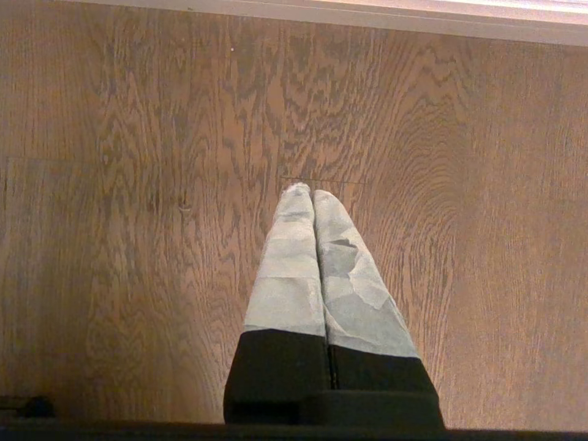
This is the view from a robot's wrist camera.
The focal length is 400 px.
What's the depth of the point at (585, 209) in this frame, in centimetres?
60.5 cm

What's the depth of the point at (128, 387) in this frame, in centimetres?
56.7 cm

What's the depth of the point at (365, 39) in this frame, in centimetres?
56.6 cm

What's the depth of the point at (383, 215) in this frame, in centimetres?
58.1 cm

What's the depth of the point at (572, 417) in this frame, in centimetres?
62.1 cm

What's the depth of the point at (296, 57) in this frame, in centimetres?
56.1 cm

